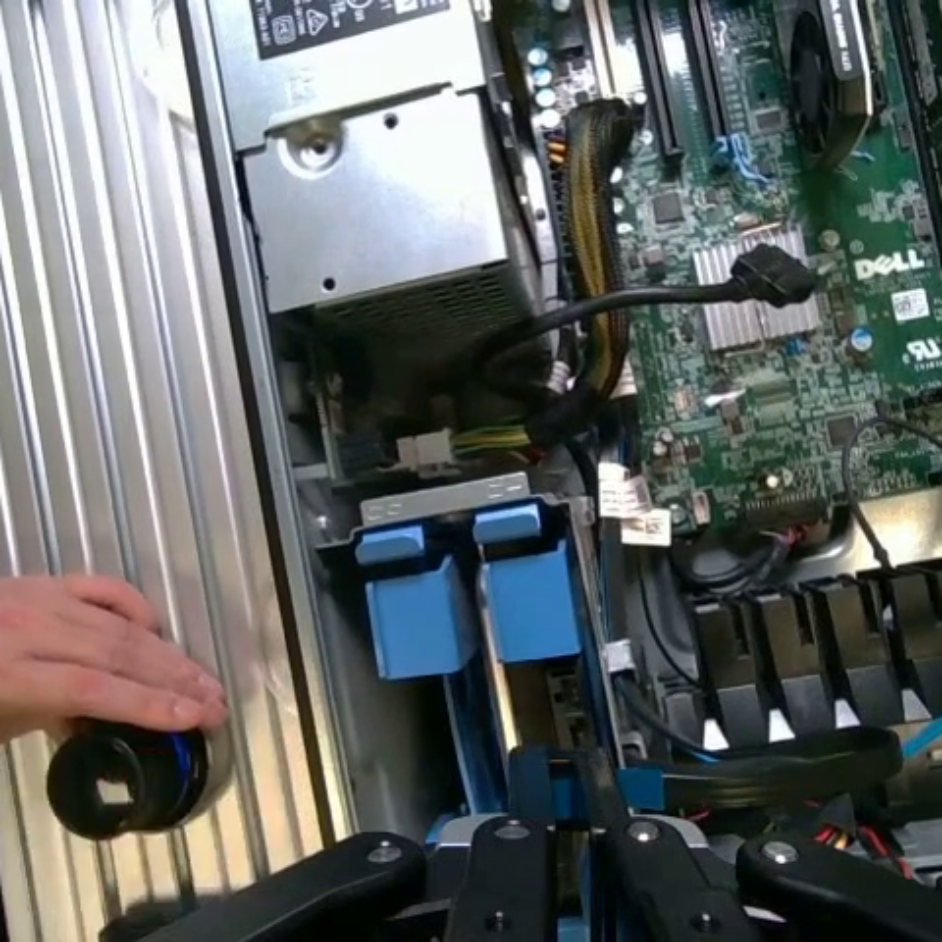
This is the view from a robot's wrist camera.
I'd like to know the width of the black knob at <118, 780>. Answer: My estimate is 4.4 cm.
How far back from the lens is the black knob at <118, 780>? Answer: It's about 33.3 cm away.
